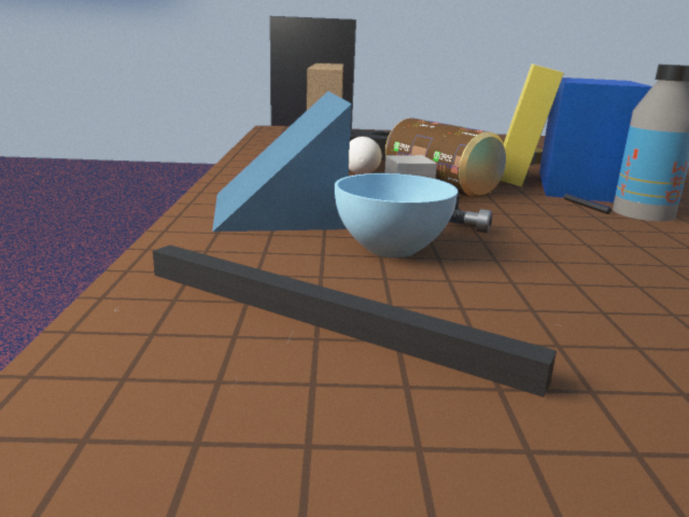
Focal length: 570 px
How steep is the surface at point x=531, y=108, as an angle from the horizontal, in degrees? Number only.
90
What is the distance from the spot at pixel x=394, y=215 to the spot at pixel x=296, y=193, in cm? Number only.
11
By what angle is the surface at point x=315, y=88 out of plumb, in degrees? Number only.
0
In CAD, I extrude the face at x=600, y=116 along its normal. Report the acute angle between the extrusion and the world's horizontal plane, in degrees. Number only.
0
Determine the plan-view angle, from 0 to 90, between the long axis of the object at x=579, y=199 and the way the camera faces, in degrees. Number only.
23
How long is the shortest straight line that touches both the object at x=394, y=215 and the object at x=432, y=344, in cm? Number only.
8
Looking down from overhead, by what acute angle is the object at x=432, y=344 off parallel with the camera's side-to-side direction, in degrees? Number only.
31
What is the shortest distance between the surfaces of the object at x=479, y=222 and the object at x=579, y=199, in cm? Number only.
14
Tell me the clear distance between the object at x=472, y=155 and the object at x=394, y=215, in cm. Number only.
12
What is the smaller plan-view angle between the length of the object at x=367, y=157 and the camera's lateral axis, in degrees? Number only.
83
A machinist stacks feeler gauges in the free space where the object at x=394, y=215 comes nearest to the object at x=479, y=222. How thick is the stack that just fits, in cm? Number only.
4
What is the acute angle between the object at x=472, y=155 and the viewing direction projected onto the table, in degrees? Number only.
36
